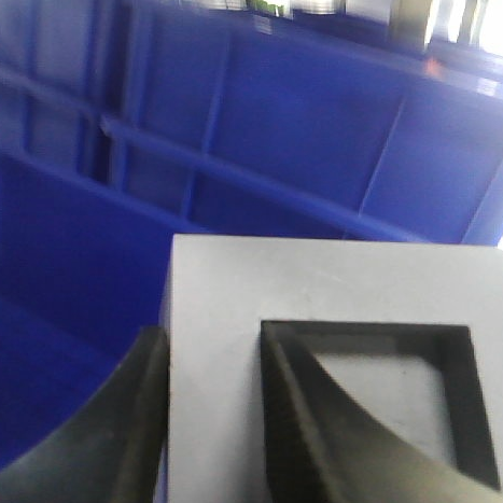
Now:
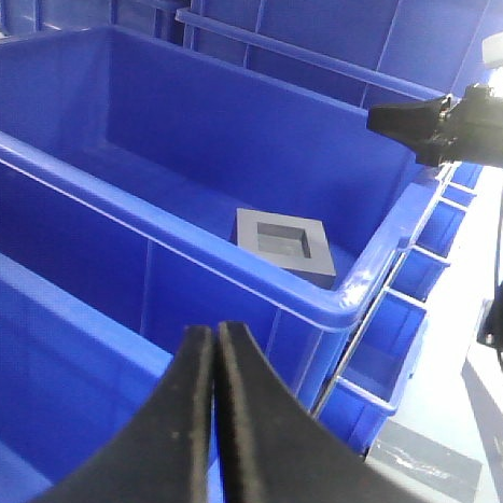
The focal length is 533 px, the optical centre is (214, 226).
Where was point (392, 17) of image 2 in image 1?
[381, 151]
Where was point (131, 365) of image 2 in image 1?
out of view
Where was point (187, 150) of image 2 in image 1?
[107, 317]
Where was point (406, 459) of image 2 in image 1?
out of view
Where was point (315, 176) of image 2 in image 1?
hidden
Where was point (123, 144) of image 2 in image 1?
[20, 299]
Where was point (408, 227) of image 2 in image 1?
out of view
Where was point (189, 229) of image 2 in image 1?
out of view
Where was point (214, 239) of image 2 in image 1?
out of view
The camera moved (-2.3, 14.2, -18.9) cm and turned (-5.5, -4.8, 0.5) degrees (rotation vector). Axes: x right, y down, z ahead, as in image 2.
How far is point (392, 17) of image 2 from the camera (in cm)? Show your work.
Match in image 1: (381, 151)
Lens distortion: small
Without the rotation = (381, 151) rotated by (5.5, 4.8, -0.5) degrees = (434, 93)
Shift in y = 93 - 17 = 76 px
Pixels from centre = 93 - 226 = -133 px
Depth = (focal length * move down - pixels from centre * move ahead) / shift = (533 * 14.2 - (-133) * (-18.9)) / 76 = (7568.6 - 2513.7) / 76 = 5054.9 / 76 = 66.5 cm
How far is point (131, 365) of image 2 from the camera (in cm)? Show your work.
Match in image 1: out of view, so can't triangulate
Depth ~ 26.3 cm
